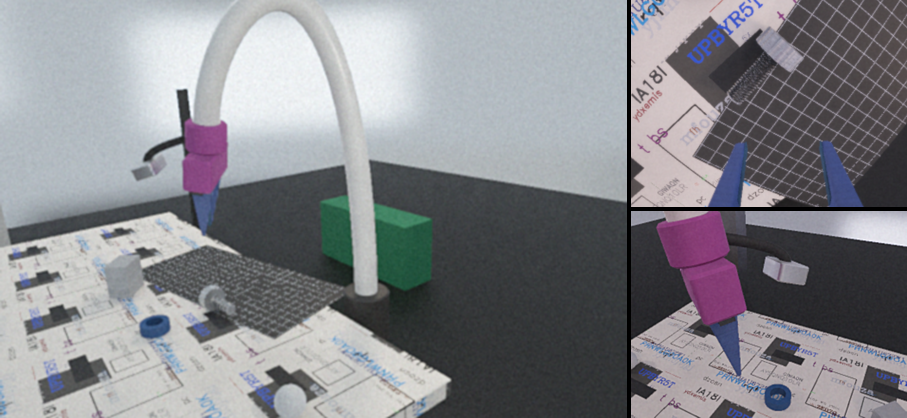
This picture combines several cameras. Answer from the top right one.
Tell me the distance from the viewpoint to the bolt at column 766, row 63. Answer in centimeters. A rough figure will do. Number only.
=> 26
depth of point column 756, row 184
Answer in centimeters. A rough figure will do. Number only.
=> 37
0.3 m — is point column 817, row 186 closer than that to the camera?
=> No.
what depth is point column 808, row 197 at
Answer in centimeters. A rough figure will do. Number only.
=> 39
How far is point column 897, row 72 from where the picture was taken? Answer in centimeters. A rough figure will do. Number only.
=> 32
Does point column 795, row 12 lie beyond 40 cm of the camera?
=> No.
